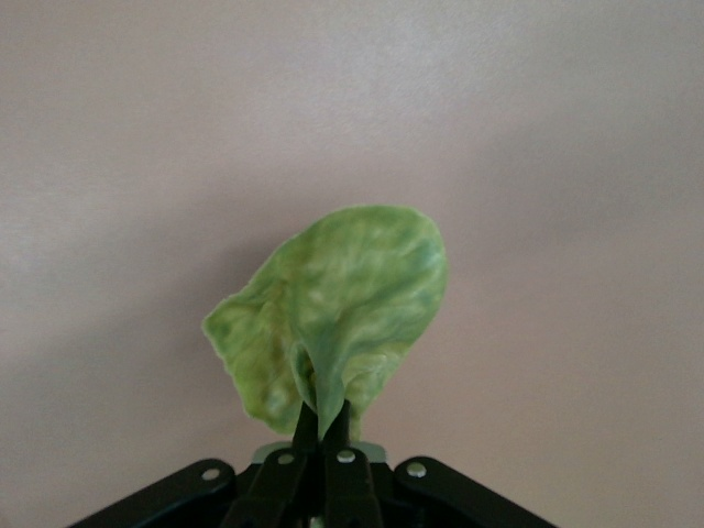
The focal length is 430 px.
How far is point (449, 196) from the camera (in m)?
0.300
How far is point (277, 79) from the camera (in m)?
0.270
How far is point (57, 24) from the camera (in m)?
0.251
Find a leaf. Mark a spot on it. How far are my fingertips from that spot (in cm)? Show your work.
Where the fingertips would meet: at (326, 420), depth ≈ 16.4 cm
Leaf: at (323, 323), depth ≈ 14.9 cm
Ahead = object depth - fingertip depth = 14.9 - 16.4 = -1.5 cm
Right of the fingertips ≈ 0.0 cm
Down from the fingertips ≈ -3.9 cm
Total distance = √(ahead² + right² + down²) = √((-1.5)² + 0.0² + (-3.9)²) = 4.2 cm
